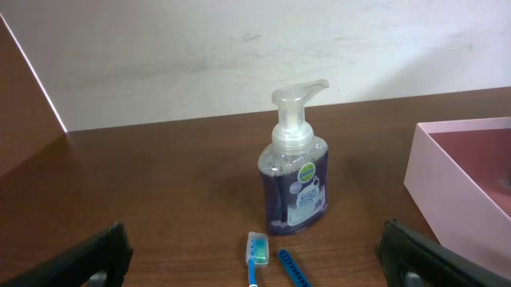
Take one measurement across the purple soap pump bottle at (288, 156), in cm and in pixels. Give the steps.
True span ≈ 7.1 cm
Endpoints: (259, 156), (327, 157)
Span in pixels = √((327 − 259)² + (157 − 156)²) = 68 px
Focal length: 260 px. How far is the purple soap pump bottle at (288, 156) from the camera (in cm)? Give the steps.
Distance from the camera = focal length × true span / span in pixels = 260 × 7.1 / 68 = 27.1 cm
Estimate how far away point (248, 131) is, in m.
0.549
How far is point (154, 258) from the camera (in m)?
0.298
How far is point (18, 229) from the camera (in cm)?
36.9
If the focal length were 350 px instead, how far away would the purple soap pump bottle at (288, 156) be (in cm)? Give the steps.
Distance from the camera = focal length × true span / span in pixels = 350 × 7.1 / 68 = 36.5 cm
